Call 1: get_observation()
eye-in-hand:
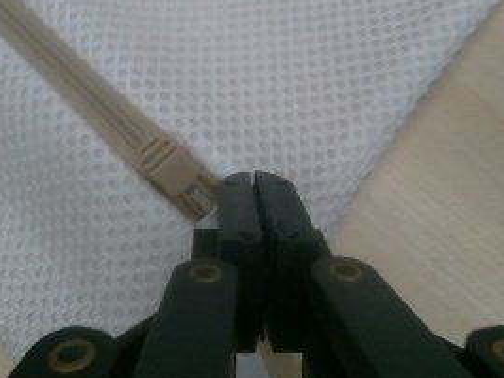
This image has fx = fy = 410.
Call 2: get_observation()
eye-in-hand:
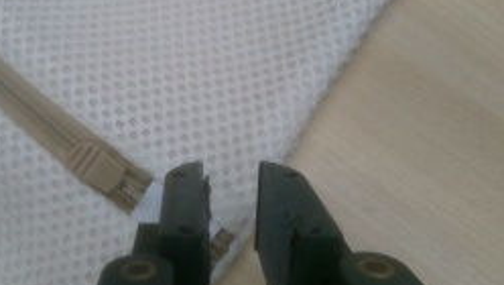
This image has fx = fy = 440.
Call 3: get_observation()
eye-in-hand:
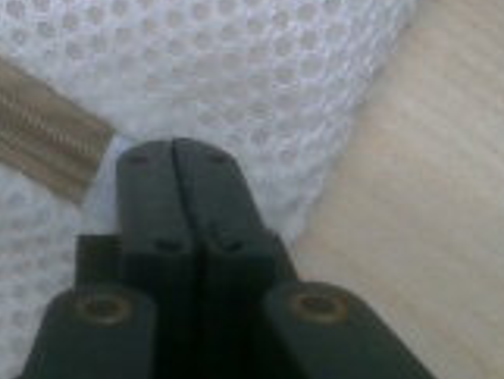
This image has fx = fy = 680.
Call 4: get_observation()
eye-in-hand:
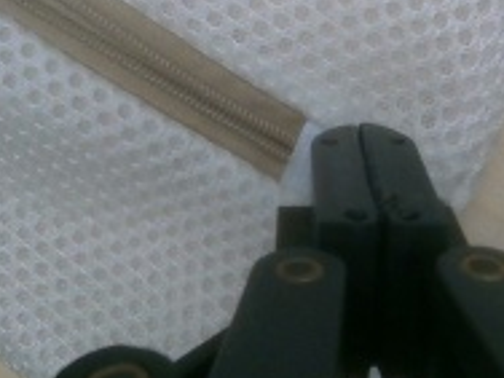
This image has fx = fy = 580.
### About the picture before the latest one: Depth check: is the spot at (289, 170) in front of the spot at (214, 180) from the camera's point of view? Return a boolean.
false

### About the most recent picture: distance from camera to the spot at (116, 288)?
I'd estimate 10.3 centimeters.

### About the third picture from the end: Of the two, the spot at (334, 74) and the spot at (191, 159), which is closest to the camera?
Looks like the spot at (191, 159).

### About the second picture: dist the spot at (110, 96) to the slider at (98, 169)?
My estimate is 2.6 centimeters.

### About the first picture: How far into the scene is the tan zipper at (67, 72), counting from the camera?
I'd say 11.3 centimeters.

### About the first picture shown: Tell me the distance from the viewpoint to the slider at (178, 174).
About 10.2 centimeters.

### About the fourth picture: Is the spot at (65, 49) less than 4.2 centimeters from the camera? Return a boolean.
false

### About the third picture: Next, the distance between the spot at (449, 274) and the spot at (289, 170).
Close to 3.1 centimeters.

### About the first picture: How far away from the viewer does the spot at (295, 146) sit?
About 10.5 centimeters from the camera.

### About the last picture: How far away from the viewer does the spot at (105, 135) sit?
Around 10.0 centimeters.

